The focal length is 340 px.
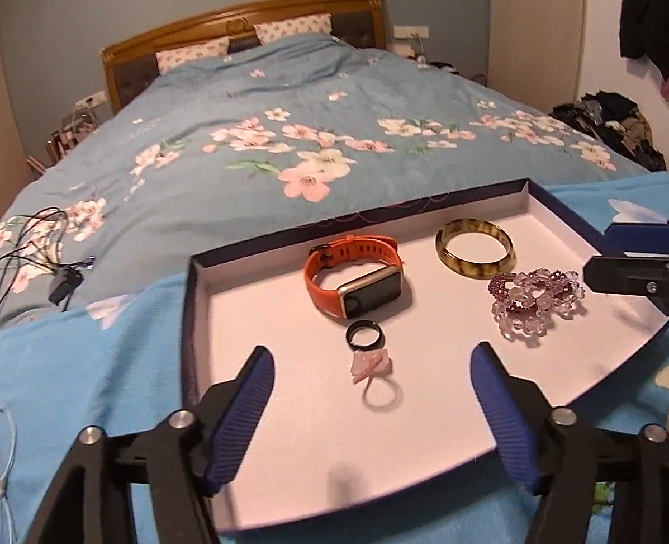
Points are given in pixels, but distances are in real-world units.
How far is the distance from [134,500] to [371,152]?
568 millimetres

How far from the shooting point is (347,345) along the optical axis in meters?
0.20

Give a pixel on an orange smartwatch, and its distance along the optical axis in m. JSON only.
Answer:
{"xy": [354, 283], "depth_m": 0.204}

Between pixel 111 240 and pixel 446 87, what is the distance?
41.52 inches

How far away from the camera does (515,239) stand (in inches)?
10.08

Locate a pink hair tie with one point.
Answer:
[371,369]

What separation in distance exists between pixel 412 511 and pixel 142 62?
2299mm

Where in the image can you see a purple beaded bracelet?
(535, 299)

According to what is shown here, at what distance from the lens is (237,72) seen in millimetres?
1389

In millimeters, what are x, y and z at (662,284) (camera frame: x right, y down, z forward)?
(139, 7, 97)

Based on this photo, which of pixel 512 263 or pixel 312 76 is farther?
pixel 312 76

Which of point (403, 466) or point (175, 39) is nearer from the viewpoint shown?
point (403, 466)

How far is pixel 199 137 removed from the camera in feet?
2.11

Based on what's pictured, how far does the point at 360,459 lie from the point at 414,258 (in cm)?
15.2

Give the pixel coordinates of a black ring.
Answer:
(364, 334)

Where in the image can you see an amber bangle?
(473, 248)

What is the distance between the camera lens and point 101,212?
2.004 ft

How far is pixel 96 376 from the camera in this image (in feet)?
0.62

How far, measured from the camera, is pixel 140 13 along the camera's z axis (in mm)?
1409

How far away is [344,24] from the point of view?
5.435 ft

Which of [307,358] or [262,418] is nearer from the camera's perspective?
[262,418]

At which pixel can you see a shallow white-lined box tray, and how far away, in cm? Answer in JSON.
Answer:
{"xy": [212, 302], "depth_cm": 24.0}

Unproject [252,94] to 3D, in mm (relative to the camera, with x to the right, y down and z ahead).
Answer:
(-283, -575, 1005)
